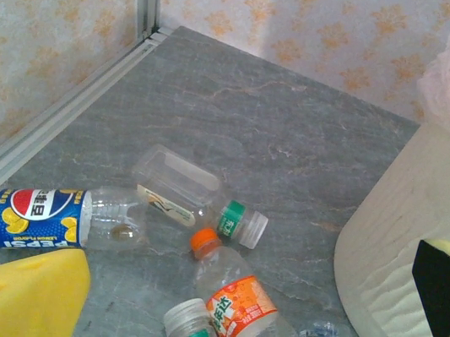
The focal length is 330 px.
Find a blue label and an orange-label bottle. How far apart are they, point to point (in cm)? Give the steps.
Blue label: pixel (27, 218), depth ~ 30.6 cm
Orange-label bottle: pixel (241, 302), depth ~ 30.1 cm
Difference in the image plane ~ 21.3 cm
Depth difference = 30.6 - 30.1 = 0.5 cm
Straight-line distance = sqrt(difference in the image plane**2 + depth difference**2) = sqrt(21.3**2 + 0.5**2) = 21.3 cm
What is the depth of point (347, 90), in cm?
65.5
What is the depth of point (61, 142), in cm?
43.3
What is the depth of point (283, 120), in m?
0.561
